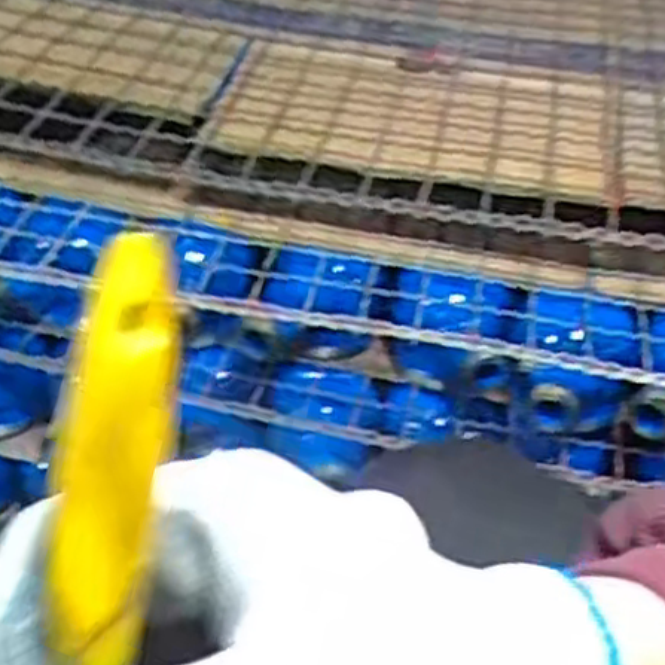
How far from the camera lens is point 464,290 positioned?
0.71 metres

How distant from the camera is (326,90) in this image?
2.354 ft

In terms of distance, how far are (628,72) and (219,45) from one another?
1.030 feet

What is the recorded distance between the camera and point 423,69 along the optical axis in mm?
766

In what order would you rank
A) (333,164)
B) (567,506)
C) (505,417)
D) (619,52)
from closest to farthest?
(567,506) < (333,164) < (505,417) < (619,52)

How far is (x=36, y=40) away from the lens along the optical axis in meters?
0.73

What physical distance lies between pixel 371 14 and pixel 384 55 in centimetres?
9.8

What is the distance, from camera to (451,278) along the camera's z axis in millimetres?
712

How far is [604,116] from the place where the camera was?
718mm

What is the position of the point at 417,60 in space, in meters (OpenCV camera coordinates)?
(0.065, -0.208, 0.784)

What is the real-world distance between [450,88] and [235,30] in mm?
175

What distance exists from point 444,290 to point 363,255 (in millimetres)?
72

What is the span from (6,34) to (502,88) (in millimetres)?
359

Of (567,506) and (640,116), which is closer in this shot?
(567,506)

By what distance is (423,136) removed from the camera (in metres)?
0.67

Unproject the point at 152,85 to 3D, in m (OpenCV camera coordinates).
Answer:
(-0.124, -0.170, 0.699)

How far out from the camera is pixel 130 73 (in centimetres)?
70.8

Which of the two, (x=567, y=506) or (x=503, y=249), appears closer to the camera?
(x=567, y=506)

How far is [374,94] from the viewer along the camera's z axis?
71.8 cm

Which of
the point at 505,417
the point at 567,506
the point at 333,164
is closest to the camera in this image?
the point at 567,506

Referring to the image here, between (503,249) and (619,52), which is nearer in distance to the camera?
(503,249)

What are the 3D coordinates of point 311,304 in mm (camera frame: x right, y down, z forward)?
(-14, -19, 686)

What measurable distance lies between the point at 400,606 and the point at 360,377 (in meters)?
0.54
